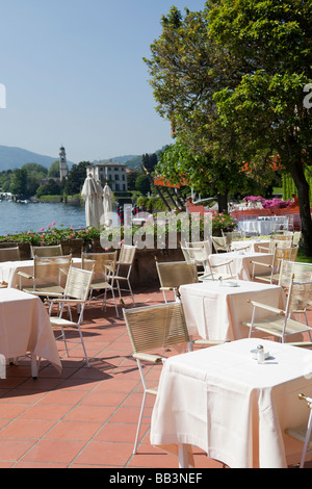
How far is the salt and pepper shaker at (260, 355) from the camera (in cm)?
259.8
